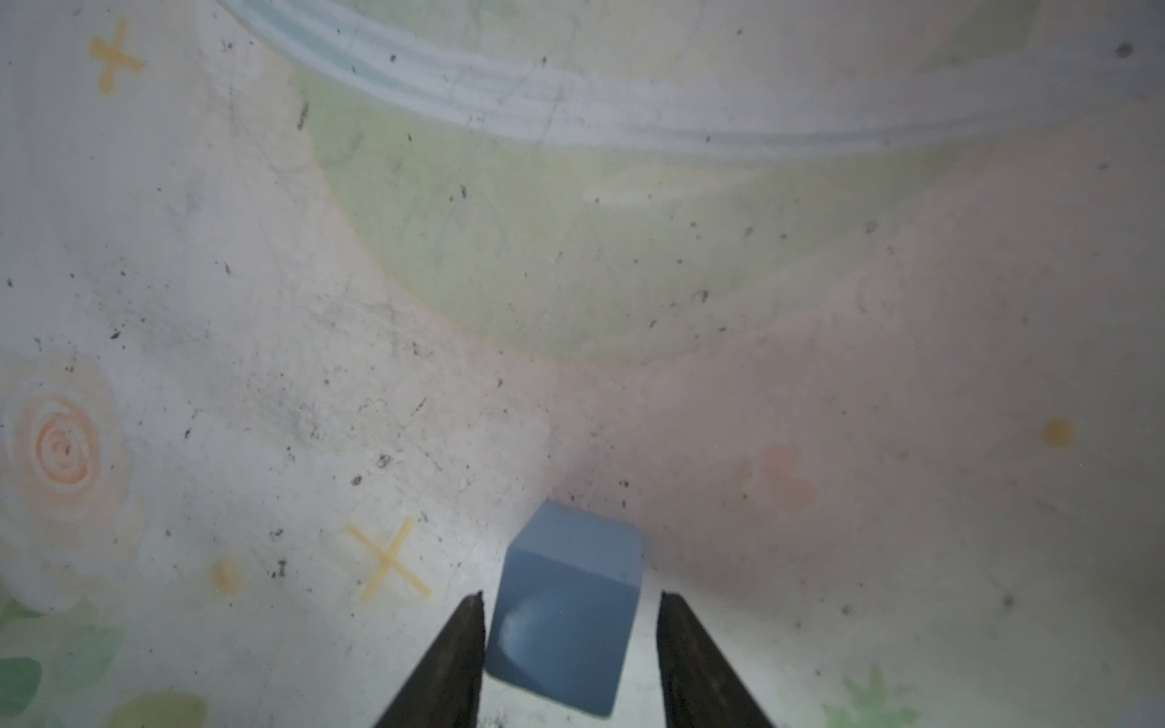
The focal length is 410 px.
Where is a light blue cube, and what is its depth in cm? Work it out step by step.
Pixel: (572, 572)
Edge pixels: (499, 591), (631, 622)
Span in pixels = √((631 - 499)² + (622 - 591)²) = 136 px
True span ≈ 2.9 cm
Distance = focal length · true span / span in pixels = 410 · 2.9 / 136 = 8.7 cm
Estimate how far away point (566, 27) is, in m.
0.111
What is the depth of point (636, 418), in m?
0.112
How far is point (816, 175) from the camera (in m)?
0.101
